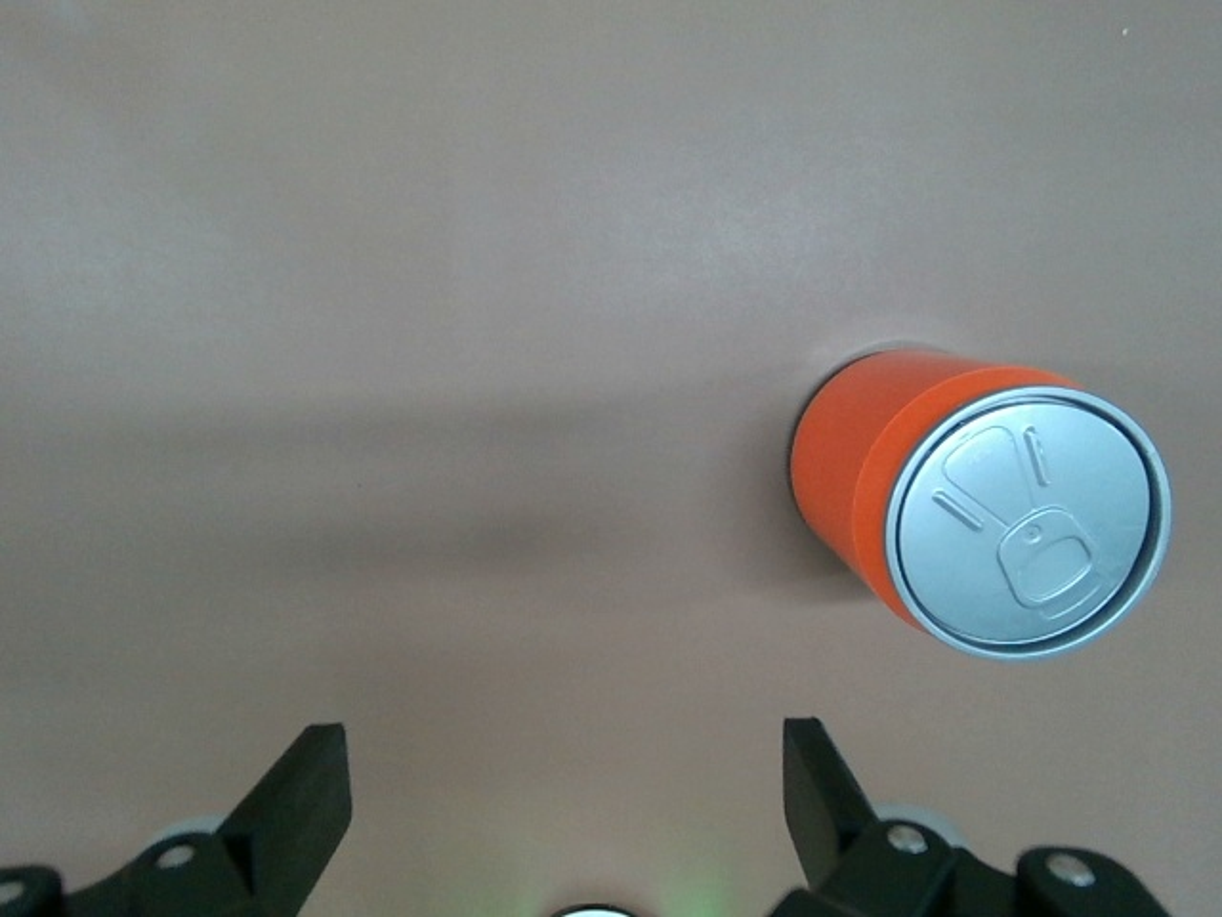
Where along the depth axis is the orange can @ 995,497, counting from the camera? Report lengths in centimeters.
42.1
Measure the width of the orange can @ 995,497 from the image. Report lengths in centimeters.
16.4
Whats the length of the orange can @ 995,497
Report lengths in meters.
0.250
